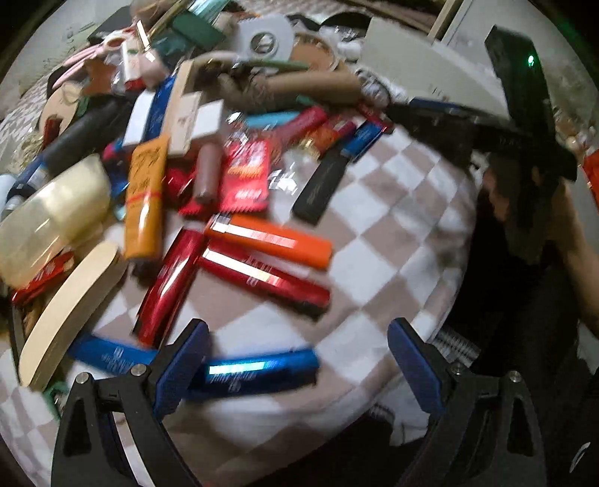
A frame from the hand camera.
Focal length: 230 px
Operator: I need the actual distance from the pink-and-white checked bedcover at pixel (393, 224) to the point at (228, 71), not the on-screen one. Tell me briefly.
Robot: About 20.0 cm, straight-line.
Operator: Report the depth value at the pink-and-white checked bedcover at pixel (393, 224). Answer in a sentence.
Robot: The depth is 16.8 cm.
Operator: What's the z-distance of the point at (212, 210) from the camera? Tell me briefly.
Robot: Maybe 14.1 cm.
Operator: How far back from the lens is the point at (310, 347)? Tell me briefly.
Robot: Somewhere near 12.1 cm.
Operator: What's the distance to the point at (305, 302) from the camera position? Tell me briefly.
Robot: 12.6 cm, roughly.
Operator: Is it the point at (228, 71) or the point at (443, 123) that's closer to the camera? Answer in a sentence.
Robot: The point at (443, 123) is nearer the lens.
Operator: Give me the range from the camera to the point at (207, 265). Answer in a sentence.
Robot: It's roughly 12.9 cm from the lens.
